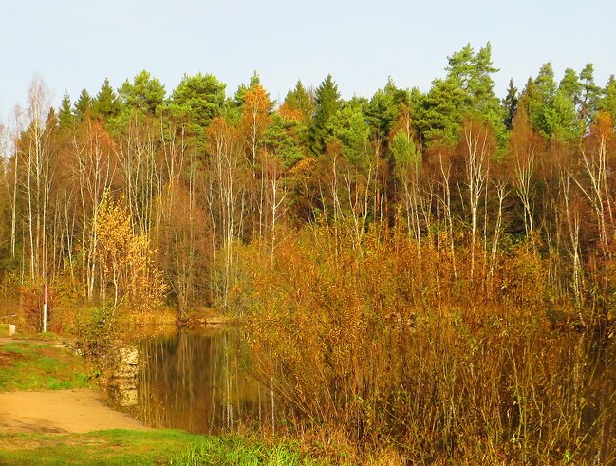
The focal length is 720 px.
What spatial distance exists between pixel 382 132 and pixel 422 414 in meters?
57.8

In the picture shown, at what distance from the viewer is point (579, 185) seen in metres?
47.6

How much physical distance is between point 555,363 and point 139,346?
3053 cm

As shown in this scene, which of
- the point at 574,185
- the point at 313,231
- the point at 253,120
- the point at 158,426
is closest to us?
the point at 313,231

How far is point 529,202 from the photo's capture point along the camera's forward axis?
53019mm

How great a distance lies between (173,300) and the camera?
51.1 meters

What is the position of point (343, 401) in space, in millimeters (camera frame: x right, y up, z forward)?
(597, -2930, 12580)

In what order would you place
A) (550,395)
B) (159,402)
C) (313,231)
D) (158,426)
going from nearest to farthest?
(550,395), (313,231), (158,426), (159,402)

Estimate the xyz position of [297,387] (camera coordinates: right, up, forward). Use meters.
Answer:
(-0.20, -2.73, 12.74)

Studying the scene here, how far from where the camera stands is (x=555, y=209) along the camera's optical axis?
5127 centimetres

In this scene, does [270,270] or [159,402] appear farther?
[159,402]

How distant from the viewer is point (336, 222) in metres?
12.8

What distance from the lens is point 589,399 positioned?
1042cm

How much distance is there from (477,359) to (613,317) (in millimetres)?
1892

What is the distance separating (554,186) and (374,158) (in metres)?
13.7

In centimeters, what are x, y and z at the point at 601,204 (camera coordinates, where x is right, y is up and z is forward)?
(1754, 173, 4434)

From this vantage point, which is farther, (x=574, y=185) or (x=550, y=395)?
(x=574, y=185)

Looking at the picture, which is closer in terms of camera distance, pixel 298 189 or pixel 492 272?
pixel 492 272

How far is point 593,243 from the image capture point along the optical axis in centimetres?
4995

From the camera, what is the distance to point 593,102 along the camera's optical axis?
76835mm

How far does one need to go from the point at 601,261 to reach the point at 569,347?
6.45 feet

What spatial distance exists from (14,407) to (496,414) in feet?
43.4

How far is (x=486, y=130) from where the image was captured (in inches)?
2173
